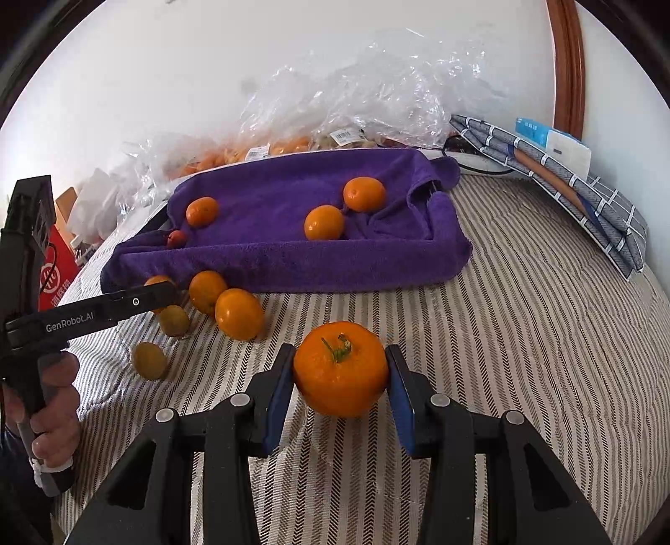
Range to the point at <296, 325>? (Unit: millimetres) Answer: 165
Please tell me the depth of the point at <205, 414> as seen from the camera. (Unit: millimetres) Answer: 72
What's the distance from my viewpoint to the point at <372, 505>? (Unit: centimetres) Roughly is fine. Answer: 8
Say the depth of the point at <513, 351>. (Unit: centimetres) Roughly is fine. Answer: 13
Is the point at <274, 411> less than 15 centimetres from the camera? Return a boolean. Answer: True
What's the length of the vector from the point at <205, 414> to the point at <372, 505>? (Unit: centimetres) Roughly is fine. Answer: 8
